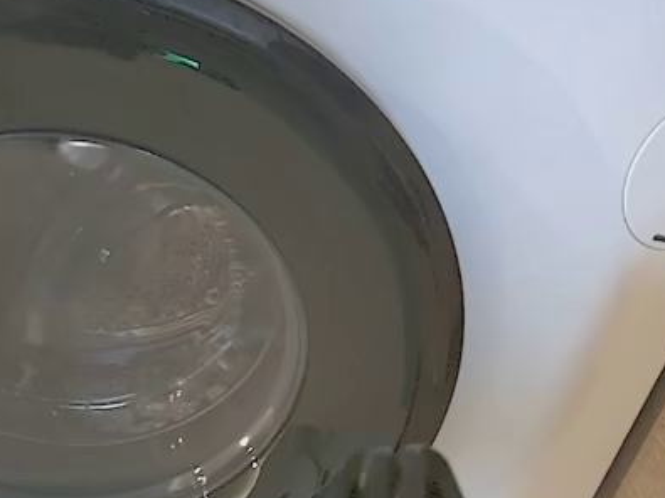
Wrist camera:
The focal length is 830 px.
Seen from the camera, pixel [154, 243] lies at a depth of 529 mm.
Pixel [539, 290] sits 585 mm from the camera.
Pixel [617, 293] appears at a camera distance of 603 mm.
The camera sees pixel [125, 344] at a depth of 567 mm.
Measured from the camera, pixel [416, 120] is 508 mm away.
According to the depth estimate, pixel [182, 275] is 546 mm from the camera.
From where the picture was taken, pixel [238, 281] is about 550 mm away.
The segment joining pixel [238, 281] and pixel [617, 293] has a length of 277 mm.
